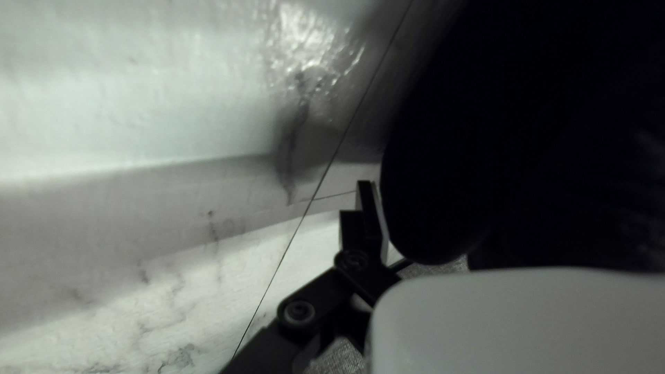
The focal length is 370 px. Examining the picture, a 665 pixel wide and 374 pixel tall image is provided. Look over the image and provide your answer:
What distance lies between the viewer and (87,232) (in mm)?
114

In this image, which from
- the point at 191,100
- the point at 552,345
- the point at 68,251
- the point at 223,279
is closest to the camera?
the point at 552,345

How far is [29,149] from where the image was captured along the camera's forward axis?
0.085 m

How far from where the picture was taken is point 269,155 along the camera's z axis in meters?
0.130

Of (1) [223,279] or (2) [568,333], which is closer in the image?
(2) [568,333]

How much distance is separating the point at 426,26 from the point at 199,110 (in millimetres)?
77

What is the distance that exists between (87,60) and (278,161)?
0.228ft

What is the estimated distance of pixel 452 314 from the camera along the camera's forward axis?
0.232ft

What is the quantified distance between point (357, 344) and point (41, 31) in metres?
0.106

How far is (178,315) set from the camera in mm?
195

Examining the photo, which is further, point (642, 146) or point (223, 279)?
point (223, 279)

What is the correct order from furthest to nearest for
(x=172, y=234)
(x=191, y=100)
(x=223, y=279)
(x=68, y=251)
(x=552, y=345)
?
1. (x=223, y=279)
2. (x=172, y=234)
3. (x=68, y=251)
4. (x=191, y=100)
5. (x=552, y=345)

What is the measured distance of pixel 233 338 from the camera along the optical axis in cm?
27.2

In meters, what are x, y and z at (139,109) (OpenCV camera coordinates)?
(-0.045, -0.020, 0.091)

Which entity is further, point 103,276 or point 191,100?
point 103,276

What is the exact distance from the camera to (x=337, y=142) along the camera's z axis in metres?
0.145

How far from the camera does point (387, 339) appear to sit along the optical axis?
6.9 centimetres

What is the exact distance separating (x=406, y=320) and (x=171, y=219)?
3.65 inches

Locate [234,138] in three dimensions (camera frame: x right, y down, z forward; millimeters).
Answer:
(-28, -16, 115)

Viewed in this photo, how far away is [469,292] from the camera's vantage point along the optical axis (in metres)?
0.075

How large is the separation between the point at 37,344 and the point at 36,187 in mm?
94

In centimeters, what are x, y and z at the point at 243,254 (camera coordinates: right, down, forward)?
(-3.8, 3.1, 17.7)

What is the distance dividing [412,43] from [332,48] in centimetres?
3.3
